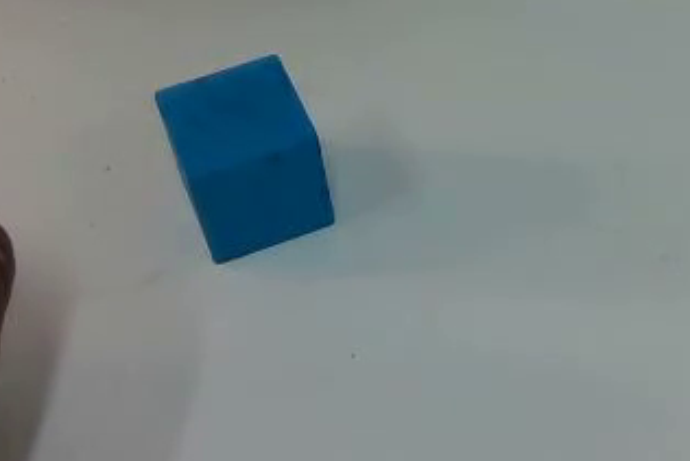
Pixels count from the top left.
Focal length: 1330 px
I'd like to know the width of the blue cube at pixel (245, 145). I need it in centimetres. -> Around 4.8 centimetres across.
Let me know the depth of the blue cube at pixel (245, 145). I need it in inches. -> 18.7 inches.
